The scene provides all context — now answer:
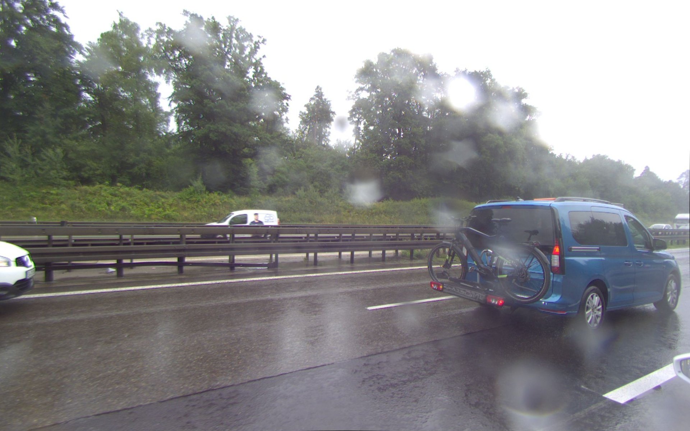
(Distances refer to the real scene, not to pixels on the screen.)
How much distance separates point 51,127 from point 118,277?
121 ft

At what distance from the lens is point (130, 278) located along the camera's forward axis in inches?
329

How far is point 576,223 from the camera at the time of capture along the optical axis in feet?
15.3

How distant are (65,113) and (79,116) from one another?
57.9 inches

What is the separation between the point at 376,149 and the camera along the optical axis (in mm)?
54300

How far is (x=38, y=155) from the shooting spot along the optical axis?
116ft

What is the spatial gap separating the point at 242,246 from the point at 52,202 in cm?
2815

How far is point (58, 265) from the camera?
7.92 metres

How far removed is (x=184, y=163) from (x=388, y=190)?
3387 centimetres

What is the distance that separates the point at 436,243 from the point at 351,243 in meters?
6.30

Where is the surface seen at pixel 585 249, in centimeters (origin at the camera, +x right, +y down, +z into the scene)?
(331, 42, 492)

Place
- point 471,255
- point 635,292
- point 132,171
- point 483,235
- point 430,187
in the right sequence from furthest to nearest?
point 430,187
point 132,171
point 635,292
point 471,255
point 483,235

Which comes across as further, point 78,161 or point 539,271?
point 78,161

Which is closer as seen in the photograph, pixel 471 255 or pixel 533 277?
pixel 533 277

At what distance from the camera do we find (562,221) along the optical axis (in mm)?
4545

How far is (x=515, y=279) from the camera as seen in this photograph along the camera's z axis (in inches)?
179

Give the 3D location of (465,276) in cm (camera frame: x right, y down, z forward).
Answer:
(163, 77, 487)

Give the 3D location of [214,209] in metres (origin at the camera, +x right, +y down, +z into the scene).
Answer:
(-13.00, -0.77, 34.38)

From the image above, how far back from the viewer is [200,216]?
33.4 meters

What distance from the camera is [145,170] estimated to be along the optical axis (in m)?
41.5

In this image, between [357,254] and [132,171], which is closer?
[357,254]

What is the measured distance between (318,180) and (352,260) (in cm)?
4064

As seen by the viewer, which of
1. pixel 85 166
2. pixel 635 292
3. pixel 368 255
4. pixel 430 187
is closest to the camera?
pixel 635 292
